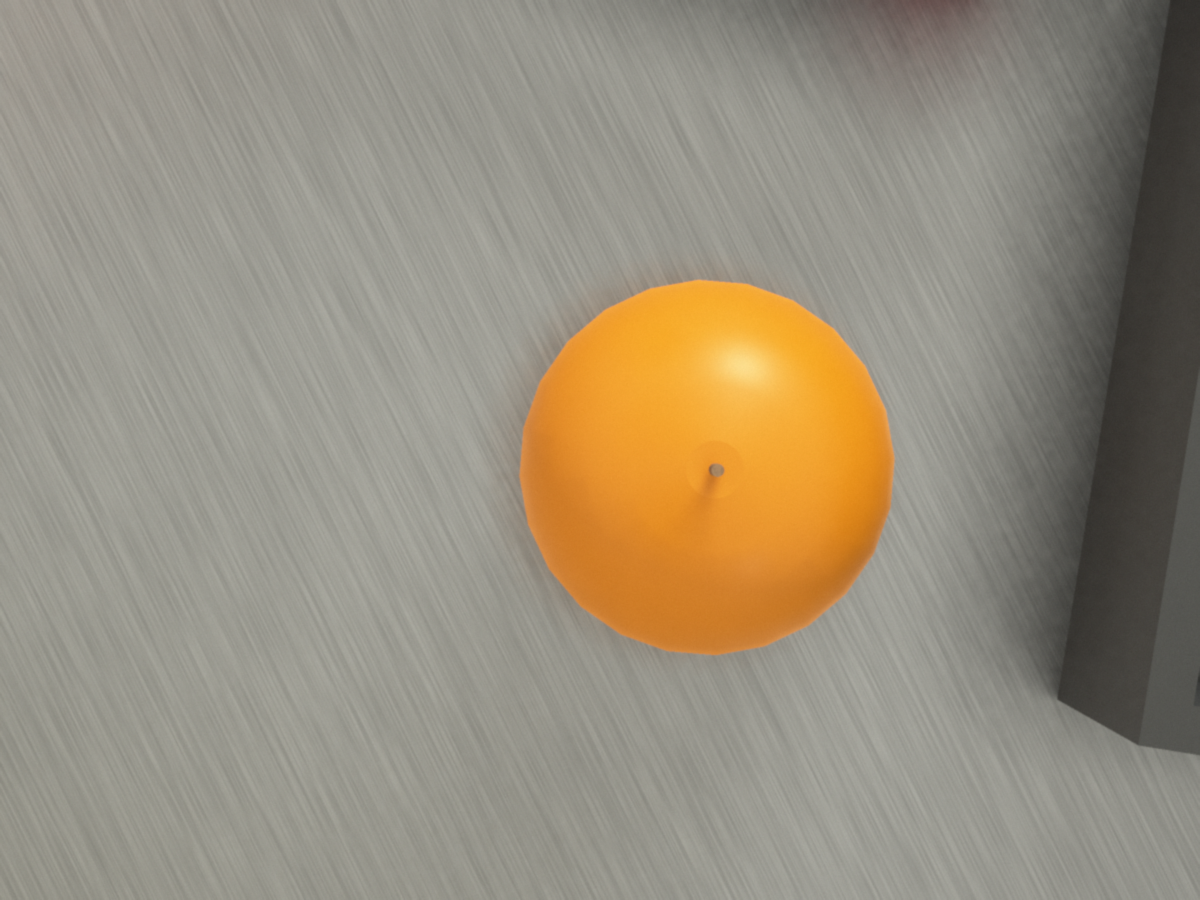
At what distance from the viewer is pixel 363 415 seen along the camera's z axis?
1.632 ft

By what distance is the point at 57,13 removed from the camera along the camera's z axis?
1.630ft

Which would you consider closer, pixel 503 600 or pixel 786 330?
pixel 786 330

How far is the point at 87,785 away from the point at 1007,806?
0.211m

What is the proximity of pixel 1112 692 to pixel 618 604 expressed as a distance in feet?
0.342

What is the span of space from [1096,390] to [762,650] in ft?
0.318

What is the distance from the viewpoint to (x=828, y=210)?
0.497 metres

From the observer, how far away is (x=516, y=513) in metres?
0.497

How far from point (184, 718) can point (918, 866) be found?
17.2 centimetres

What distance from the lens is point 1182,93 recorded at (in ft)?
1.546

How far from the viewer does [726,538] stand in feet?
1.398

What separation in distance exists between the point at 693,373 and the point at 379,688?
4.73 inches

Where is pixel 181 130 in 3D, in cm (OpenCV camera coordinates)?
(-9.6, -7.3, 49.7)

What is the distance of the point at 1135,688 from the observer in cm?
43.1

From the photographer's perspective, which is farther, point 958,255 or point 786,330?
point 958,255

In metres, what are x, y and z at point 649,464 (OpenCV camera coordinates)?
(0.010, 0.003, 0.426)

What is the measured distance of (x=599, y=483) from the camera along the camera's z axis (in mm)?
430

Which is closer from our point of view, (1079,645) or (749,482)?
(749,482)

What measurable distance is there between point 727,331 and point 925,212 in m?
0.086

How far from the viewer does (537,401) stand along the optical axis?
452mm

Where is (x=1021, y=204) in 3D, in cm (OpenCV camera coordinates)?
(9.7, -5.6, 49.7)
